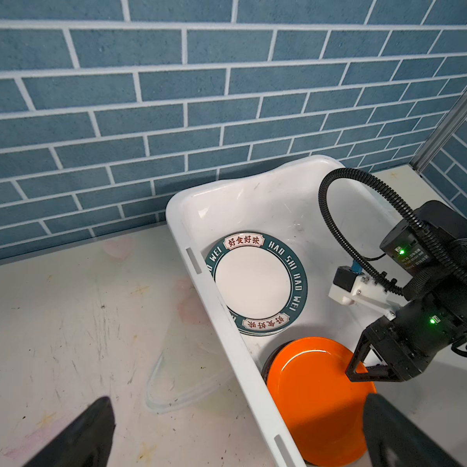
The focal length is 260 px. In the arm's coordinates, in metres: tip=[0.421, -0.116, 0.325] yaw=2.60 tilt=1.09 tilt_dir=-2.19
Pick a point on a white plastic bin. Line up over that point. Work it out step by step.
White plastic bin: pixel (228, 343)
Spot straight below the gripper: (199, 442)
Offset right in the image ≈ 0.018 m
Offset up in the image ≈ 0.074 m
Image right, in the arm's axes = (cos(yaw), sin(yaw)) = (cos(2.60), sin(2.60)) = (-0.857, 0.516)
Image up, in the arm's axes = (-sin(yaw), cos(yaw)) = (-0.516, -0.857)
Move = offset right · image right + offset up · image up = 0.018 · (-0.857, 0.516) + 0.074 · (-0.516, -0.857) = (-0.054, -0.054) m
Target = tip + move = (0.421, -0.116) + (-0.054, -0.054) = (0.367, -0.170) m
Distance to move = √((-0.054)² + (-0.054)²) = 0.076 m
Lined up before moving (within 0.02 m)? 0.076 ≥ 0.02, so no
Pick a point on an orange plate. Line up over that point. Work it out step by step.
Orange plate: pixel (310, 396)
Spot straight below the gripper: (199, 442)
Offset right in the image ≈ 0.154 m
Offset up in the image ≈ 0.049 m
Image right, in the arm's axes = (cos(yaw), sin(yaw)) = (cos(2.60), sin(2.60)) = (-0.857, 0.516)
Image up, in the arm's axes = (-sin(yaw), cos(yaw)) = (-0.516, -0.857)
Move = offset right · image right + offset up · image up = 0.154 · (-0.857, 0.516) + 0.049 · (-0.516, -0.857) = (-0.157, 0.037) m
Target = tip + move = (0.421, -0.116) + (-0.157, 0.037) = (0.264, -0.079) m
Distance to move = √((-0.157)² + 0.037²) = 0.161 m
Lined up before moving (within 0.02 m)? 0.161 ≥ 0.02, so no
